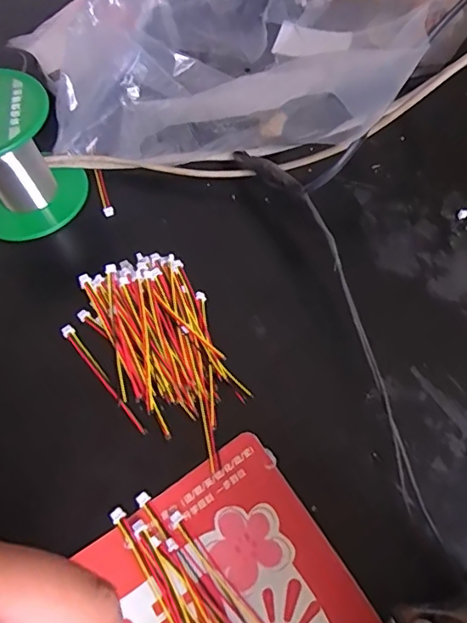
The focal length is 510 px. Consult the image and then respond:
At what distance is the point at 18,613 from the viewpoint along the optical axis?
15.5 cm

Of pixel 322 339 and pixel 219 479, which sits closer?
pixel 219 479

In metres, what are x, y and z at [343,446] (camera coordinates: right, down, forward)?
(0.053, 0.063, 0.248)

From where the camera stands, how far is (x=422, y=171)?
0.316 m

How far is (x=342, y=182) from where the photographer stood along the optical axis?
31.4 cm

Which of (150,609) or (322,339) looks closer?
(150,609)

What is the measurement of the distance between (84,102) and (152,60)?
0.175 ft

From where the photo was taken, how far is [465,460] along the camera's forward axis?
0.239 metres

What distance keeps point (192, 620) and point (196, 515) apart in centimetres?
3.7

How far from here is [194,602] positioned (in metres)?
0.225

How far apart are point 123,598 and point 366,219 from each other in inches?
8.82

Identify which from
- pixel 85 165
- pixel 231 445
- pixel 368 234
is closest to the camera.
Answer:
pixel 231 445

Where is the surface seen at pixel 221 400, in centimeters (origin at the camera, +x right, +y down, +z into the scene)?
(-0.5, 4.3, 26.1)

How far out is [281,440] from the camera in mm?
252

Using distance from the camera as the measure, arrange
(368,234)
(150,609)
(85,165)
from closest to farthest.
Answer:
1. (150,609)
2. (368,234)
3. (85,165)

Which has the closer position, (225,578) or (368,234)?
(225,578)

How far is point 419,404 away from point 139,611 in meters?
0.150

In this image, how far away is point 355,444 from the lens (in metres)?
0.248

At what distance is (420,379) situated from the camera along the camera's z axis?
10.12 inches

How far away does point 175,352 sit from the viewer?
0.267 meters

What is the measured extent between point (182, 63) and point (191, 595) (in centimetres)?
30.2

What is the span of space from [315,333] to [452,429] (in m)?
0.082

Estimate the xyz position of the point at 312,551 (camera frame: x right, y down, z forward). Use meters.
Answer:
(0.034, 0.099, 0.225)
